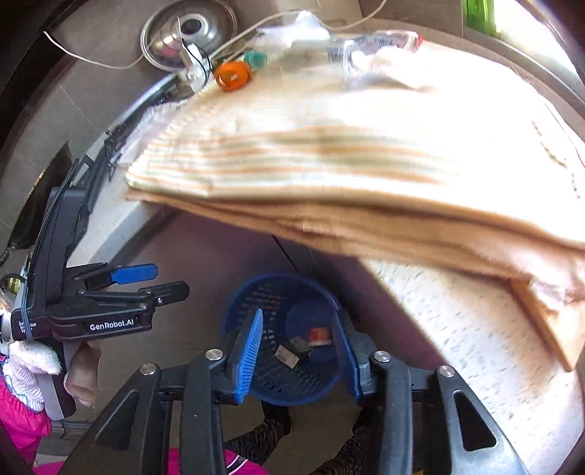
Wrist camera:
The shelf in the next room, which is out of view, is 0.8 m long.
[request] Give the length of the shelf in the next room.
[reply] 0.8 m
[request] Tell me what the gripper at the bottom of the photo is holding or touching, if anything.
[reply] The gripper isn't holding or touching anything.
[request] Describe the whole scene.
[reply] A speckled countertop is partly covered by a striped cloth, with a round orange item and some plastic packaging towards the back. Below the counter's edge, a dark blue round bin or basket with a few small items in it sits on the floor. A second black robotic gripper with a blue tip reaches in from the left, and part of a person in bright pink clothing shows at the lower left.
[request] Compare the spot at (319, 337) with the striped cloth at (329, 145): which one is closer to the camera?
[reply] the striped cloth
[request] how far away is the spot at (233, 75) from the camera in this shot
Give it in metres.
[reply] 0.231m
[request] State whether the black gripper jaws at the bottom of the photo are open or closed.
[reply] Open
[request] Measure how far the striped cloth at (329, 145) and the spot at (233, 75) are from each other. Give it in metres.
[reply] 0.220m
